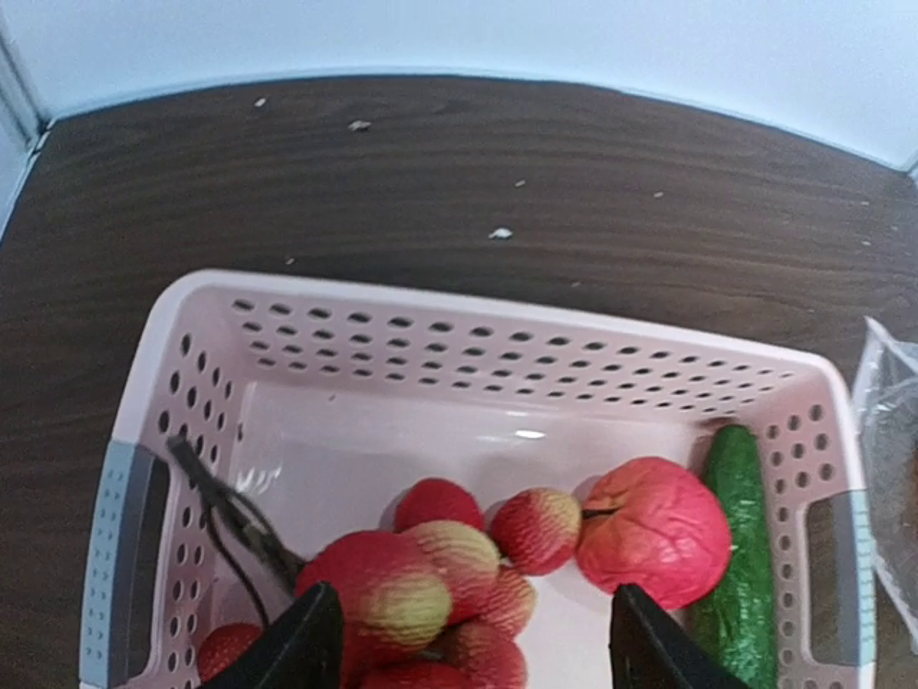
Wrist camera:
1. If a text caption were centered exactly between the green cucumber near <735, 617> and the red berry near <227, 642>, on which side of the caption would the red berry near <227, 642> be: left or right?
left
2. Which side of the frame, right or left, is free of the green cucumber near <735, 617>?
left
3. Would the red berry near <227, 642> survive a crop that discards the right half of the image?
yes
